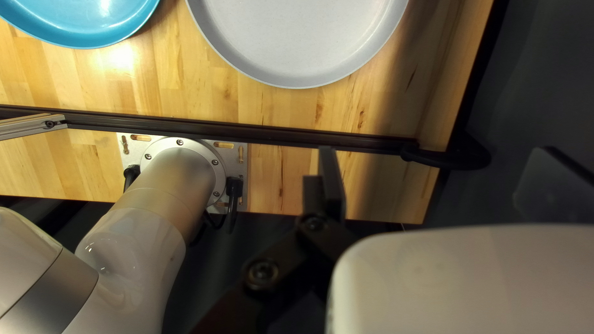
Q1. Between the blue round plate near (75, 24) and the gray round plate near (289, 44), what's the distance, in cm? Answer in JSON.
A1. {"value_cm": 25.9}

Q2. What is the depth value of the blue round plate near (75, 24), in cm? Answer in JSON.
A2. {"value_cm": 39.6}

